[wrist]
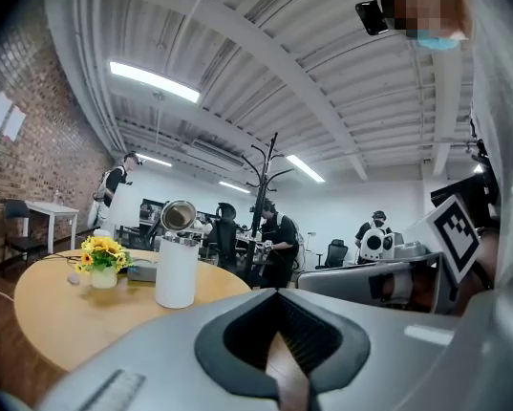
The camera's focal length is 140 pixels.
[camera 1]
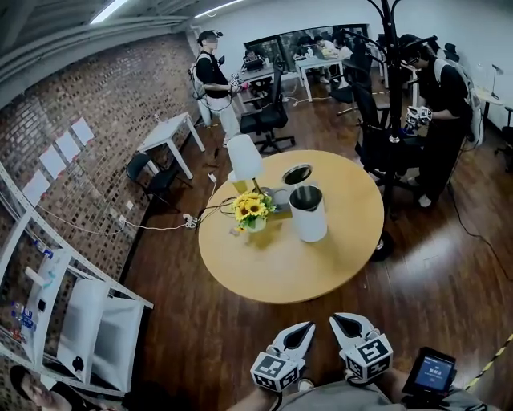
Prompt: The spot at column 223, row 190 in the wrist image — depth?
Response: about 5.20 metres

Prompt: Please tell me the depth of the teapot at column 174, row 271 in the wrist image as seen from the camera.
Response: about 0.39 metres

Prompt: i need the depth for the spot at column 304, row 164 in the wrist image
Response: about 2.45 metres

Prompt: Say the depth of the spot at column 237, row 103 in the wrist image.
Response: about 2.15 metres

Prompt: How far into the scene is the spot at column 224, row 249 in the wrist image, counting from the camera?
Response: about 1.37 metres

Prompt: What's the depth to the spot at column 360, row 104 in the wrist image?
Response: about 1.51 metres

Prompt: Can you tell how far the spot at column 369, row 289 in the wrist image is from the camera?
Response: about 0.08 metres

